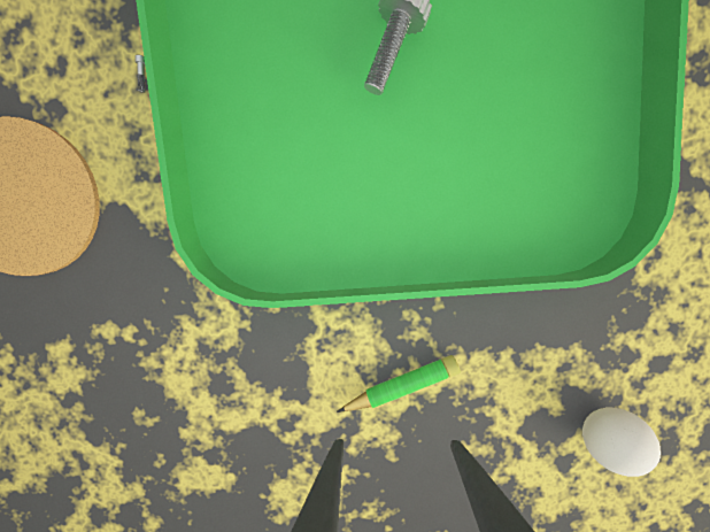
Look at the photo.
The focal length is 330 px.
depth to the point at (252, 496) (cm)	24.1
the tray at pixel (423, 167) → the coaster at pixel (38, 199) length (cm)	24.7
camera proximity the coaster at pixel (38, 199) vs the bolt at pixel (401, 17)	bolt
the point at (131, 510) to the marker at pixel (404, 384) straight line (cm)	22.4
